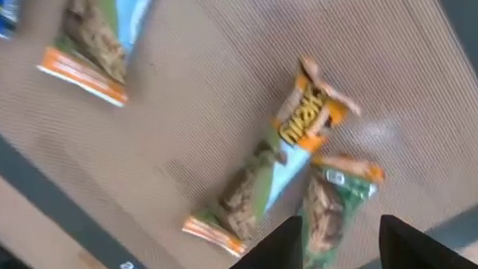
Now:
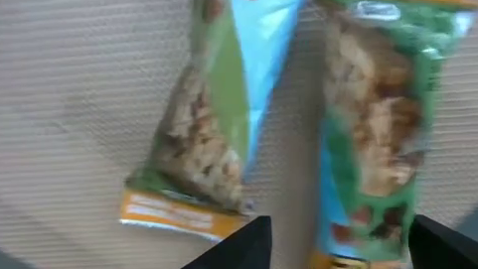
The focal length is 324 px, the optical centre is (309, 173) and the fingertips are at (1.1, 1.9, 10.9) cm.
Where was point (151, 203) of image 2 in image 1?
[201, 225]
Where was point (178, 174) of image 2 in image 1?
[223, 219]
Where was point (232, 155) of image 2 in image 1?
[252, 219]
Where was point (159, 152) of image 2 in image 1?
[218, 208]
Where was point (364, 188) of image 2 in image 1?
[309, 248]
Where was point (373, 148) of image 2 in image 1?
[316, 233]
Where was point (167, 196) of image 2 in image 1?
[211, 224]
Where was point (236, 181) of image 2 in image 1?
[250, 229]
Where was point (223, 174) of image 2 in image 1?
[245, 225]
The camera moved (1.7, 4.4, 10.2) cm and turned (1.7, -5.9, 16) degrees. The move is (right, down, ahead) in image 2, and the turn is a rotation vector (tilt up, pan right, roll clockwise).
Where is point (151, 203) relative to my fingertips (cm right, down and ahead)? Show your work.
Match in image 1: (201, 225)
Lens distortion: small
Without the rotation = (201, 225) rotated by (-1.7, 5.9, -16) degrees = (255, 256)
Disparity in x = 255 - 151 = 104 px
Pixels from centre = 255 - 309 = -54 px
Depth = (focal length * move right - pixels from centre * move ahead) / disparity = (324 * 1.7 - (-54) * 10.2) / 104 = (550.8 - (-550.8)) / 104 = 1101.6 / 104 = 10.6 cm
Right of the camera = (x - centre x) * depth / focal length = (151 - 309) * 10.6 / 324 = -5.2 cm
Down from the camera = (y - centre y) * depth / focal length = (203 - 173) * 10.6 / 324 = 1.0 cm
Offset = (right, down, depth) - fingertips = (-5.2, 1.0, 10.6) - (1.1, 1.9, 10.9) = (-6.3, -0.9, -0.3) cm
Between the fingers? no
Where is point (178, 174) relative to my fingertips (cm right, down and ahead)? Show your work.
Match in image 1: (223, 219)
Lens distortion: small
Without the rotation = (223, 219) rotated by (-1.7, 5.9, -16) degrees = (274, 245)
Disparity in x = 274 - 178 = 96 px
Pixels from centre = 274 - 309 = -35 px
Depth = (focal length * move right - pixels from centre * move ahead) / disparity = (324 * 1.7 - (-35) * 10.2) / 96 = (550.8 - (-357)) / 96 = 907.8 / 96 = 9.5 cm
Right of the camera = (x - centre x) * depth / focal length = (178 - 309) * 9.5 / 324 = -3.8 cm
Down from the camera = (y - centre y) * depth / focal length = (174 - 173) * 9.5 / 324 = 0.0 cm
Offset = (right, down, depth) - fingertips = (-3.8, 0.0, 9.5) - (1.1, 1.9, 10.9) = (-4.9, -1.9, -1.4) cm
Between the fingers? no
